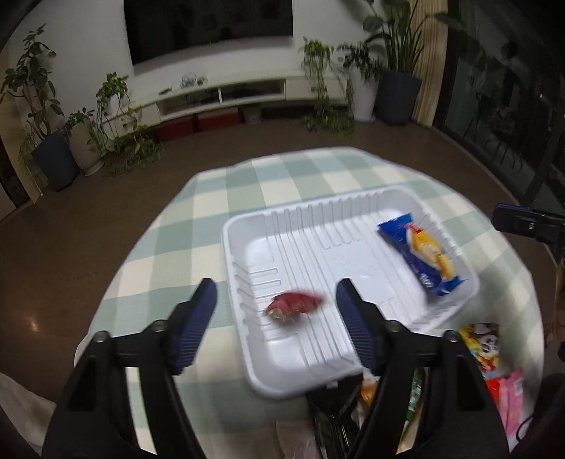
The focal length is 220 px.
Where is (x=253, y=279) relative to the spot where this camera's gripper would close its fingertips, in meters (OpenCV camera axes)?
(-0.023, 0.021, 0.094)

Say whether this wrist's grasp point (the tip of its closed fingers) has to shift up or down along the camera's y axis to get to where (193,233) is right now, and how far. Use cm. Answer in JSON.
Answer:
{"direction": "up", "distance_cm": 2.5}

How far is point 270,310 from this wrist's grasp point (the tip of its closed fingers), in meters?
0.08

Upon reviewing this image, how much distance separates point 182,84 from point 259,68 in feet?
2.14

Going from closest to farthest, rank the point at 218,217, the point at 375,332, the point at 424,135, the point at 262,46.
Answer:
1. the point at 375,332
2. the point at 218,217
3. the point at 262,46
4. the point at 424,135

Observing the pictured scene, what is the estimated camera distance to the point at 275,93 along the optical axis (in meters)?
1.51

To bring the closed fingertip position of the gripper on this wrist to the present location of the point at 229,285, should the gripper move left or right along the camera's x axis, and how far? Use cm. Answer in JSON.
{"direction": "left", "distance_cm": 4.2}

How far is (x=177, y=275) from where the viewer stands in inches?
8.81

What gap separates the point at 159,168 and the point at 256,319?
142.5 centimetres

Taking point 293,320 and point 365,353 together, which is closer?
point 365,353

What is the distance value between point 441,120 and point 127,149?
3.12m

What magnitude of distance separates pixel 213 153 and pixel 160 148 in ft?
1.80

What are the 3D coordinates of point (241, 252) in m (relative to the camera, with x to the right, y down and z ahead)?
(-0.038, 0.029, 0.240)

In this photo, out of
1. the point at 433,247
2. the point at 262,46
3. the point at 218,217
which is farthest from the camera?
the point at 262,46

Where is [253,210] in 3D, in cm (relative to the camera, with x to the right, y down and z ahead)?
(-3.0, -2.1, 29.2)

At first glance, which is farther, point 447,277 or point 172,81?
point 172,81

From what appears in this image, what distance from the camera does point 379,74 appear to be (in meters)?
1.36

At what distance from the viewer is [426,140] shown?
1.54m

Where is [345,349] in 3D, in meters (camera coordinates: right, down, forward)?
(0.064, 0.111, 0.168)

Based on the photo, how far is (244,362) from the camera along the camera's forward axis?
5.47 inches

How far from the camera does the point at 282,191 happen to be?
31.9 centimetres

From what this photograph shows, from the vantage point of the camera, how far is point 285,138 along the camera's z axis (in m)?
1.45

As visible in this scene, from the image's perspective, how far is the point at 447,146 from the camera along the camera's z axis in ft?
4.96

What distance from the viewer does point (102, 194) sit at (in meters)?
1.17

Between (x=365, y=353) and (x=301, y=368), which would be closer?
(x=365, y=353)

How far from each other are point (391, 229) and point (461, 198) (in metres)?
0.23

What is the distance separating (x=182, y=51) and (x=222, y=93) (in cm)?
54.6
